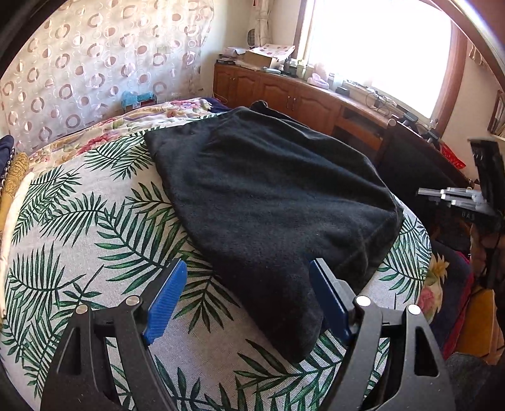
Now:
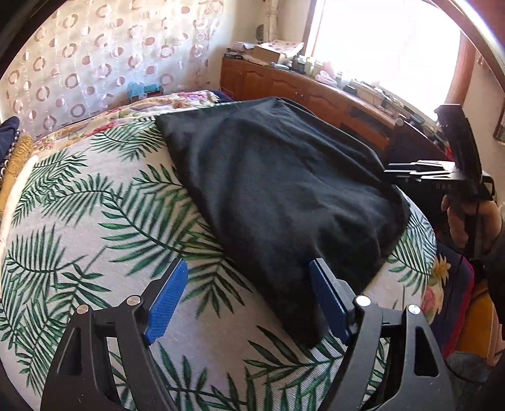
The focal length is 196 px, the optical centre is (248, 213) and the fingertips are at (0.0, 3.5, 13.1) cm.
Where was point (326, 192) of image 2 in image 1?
[314, 205]
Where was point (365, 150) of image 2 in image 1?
[357, 156]
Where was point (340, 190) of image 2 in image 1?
[329, 202]
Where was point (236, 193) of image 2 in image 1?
[223, 210]
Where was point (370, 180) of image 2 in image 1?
[361, 188]
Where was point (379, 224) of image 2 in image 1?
[368, 236]
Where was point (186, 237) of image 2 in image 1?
[177, 256]
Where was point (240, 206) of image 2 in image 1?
[228, 224]
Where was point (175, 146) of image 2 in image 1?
[161, 164]
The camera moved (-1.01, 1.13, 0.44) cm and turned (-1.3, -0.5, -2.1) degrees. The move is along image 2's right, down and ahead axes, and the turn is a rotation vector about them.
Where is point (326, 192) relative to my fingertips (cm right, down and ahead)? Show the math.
Same point in image 1: (314, 205)
Lens distortion: too large to triangulate
Estimated depth ≈ 18.9 cm
Right of the camera ≈ 8.0 cm
Down from the camera ≈ -2.2 cm
From the fingertips = (right, down, depth) - fingertips = (8.0, -2.2, 18.9) - (0.0, 3.5, 13.1) = (8.0, -5.7, 5.8) cm
Would the fingertips close on that exact spot? no
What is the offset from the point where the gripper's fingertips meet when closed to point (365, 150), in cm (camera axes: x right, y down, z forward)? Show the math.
Same point in image 1: (357, 156)
Lens distortion: too large to triangulate
Estimated depth ≈ 23.9 cm
Right of the camera ≈ 17.2 cm
Down from the camera ≈ -9.3 cm
From the fingertips = (right, down, depth) - fingertips = (17.2, -9.3, 23.9) - (0.0, 3.5, 13.1) = (17.2, -12.8, 10.8) cm
Would the fingertips close on that exact spot? no
